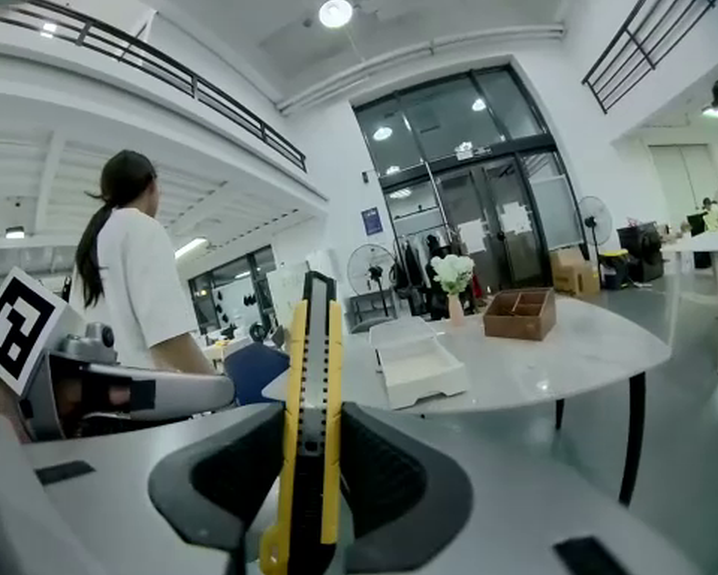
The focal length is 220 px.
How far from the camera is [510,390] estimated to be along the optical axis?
1.368 feet

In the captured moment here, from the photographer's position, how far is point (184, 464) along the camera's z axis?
4.2 centimetres

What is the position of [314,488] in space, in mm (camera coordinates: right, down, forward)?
(-18, 98, 85)

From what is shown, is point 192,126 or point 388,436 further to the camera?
point 192,126

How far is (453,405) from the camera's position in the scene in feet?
1.416

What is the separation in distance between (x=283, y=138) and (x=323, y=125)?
1.079 meters

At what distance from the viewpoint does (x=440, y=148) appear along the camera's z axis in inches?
150.24

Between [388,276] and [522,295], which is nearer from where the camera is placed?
[522,295]

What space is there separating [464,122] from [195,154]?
178.32 inches

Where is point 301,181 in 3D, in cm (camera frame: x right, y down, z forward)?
(-82.8, -160.4, 314.3)

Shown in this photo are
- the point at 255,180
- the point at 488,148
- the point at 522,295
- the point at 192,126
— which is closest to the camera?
the point at 522,295

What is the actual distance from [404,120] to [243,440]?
17.022 feet

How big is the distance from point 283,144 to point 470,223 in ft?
11.564

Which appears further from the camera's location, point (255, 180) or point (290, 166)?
point (290, 166)

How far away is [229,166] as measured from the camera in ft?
6.131

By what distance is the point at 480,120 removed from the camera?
357.9cm

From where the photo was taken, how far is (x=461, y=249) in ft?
11.876

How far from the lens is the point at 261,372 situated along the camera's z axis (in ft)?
3.156

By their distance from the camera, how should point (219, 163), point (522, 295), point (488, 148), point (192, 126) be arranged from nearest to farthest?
point (522, 295)
point (192, 126)
point (219, 163)
point (488, 148)

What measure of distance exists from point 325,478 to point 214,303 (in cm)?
570.3

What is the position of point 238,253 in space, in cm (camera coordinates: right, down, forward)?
(-260.4, -75.9, 443.3)

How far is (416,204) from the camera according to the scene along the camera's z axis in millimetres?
4032

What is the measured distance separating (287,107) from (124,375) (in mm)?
5308
